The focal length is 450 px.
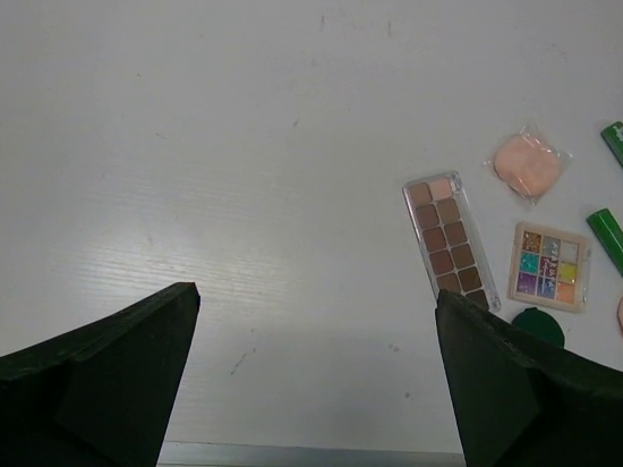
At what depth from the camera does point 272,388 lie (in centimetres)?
35.5

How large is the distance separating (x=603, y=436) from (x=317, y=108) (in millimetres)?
374

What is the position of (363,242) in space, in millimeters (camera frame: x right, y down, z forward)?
(45, 8, 383)

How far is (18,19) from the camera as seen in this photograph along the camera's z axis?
392mm

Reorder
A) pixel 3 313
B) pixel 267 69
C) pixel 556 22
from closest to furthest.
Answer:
pixel 3 313 → pixel 267 69 → pixel 556 22

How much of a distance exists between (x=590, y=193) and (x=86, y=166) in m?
0.454

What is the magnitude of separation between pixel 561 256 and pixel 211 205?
31.7 cm

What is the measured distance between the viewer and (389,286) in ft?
1.240

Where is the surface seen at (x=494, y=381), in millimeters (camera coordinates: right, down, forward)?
(40, 32, 94)

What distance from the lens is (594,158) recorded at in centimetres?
41.9

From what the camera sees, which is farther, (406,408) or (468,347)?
(406,408)

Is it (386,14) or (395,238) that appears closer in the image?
(395,238)

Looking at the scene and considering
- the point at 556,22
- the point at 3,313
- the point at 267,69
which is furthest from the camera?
the point at 556,22

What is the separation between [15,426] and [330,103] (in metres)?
0.372

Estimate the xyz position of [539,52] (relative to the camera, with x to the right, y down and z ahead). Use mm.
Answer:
(227, -180, 435)

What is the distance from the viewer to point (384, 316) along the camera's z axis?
373mm

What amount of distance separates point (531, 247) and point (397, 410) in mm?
190

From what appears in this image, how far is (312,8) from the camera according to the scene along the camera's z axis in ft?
1.377

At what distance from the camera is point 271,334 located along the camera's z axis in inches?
14.28

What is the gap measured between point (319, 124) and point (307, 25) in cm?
9.7

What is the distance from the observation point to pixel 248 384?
354 millimetres

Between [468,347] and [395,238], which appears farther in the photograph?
[395,238]

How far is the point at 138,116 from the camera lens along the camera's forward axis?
386 millimetres
